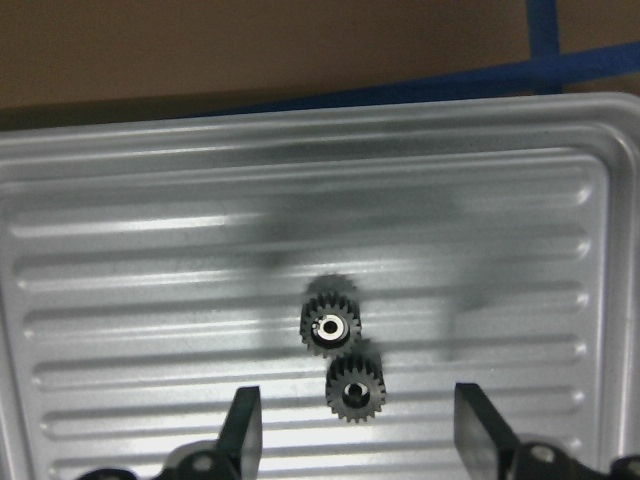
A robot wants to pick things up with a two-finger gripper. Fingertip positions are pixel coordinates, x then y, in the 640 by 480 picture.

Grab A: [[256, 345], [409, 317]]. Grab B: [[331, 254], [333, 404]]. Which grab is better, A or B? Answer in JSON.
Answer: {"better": "A", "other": "blocked"}

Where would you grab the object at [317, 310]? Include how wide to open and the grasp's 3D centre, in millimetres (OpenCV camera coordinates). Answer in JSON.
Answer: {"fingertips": [[270, 321], [392, 323]], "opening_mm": 43, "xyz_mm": [2, 31, 165]}

